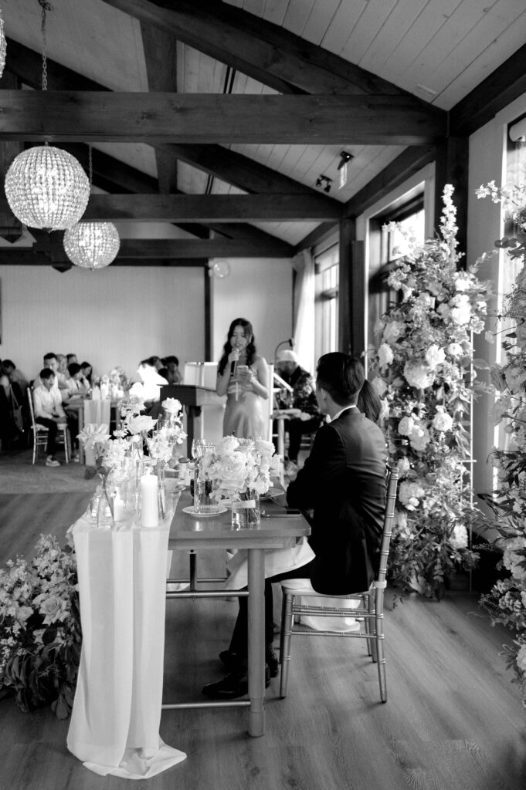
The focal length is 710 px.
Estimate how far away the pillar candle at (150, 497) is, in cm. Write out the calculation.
Opposite edges: (149, 474), (150, 528)
Real size ~ 18.7 cm
Apparent size = sqrt((150 - 149)**2 + (528 - 474)**2) = 54 px
Distance = focal length * real size / apparent size = 710 * 18.7 / 54 = 245.9 cm
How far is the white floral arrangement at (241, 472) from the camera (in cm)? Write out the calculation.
Opposite edges: (201, 470), (282, 470)
Real size ~ 30.2 cm
Apparent size = 282 - 201 = 81 px
Distance = focal length * real size / apparent size = 710 * 30.2 / 81 = 264.7 cm
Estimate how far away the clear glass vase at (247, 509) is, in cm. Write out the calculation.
Opposite edges: (247, 488), (247, 527)
Real size ~ 14.1 cm
Apparent size = 527 - 488 = 39 px
Distance = focal length * real size / apparent size = 710 * 14.1 / 39 = 256.7 cm
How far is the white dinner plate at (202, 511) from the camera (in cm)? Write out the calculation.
Opposite edges: (182, 512), (227, 510)
Real size ~ 17.1 cm
Apparent size = sqrt((227 - 182)**2 + (512 - 510)**2) = 45 px
Distance = focal length * real size / apparent size = 710 * 17.1 / 45 = 269.8 cm
